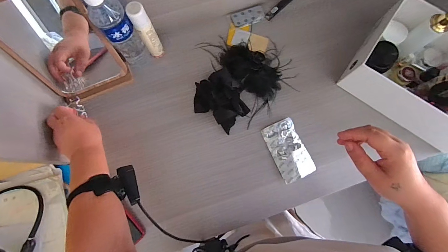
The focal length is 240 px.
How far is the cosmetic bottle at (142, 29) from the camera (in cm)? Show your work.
Edges: (130, 1), (160, 56)
Actual span ≈ 13.3 cm
Apparent span = √((160 − 130)² + (56 − 1)²) = 63 px
Distance = focal length × actual span ÷ apparent span = 240 × 13.3 ÷ 63 = 50.7 cm
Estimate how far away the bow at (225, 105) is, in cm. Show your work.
Edges: (195, 82), (230, 128)
Actual span ≈ 13.5 cm
Apparent span = √((230 − 195)² + (128 − 82)²) = 58 px
Distance = focal length × actual span ÷ apparent span = 240 × 13.5 ÷ 58 = 55.9 cm
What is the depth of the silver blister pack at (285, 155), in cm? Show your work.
Edges: (274, 123), (302, 178)
Actual span ≈ 14.1 cm
Apparent span = √((302 − 274)² + (178 − 123)²) = 62 px
Distance = focal length × actual span ÷ apparent span = 240 × 14.1 ÷ 62 = 54.6 cm
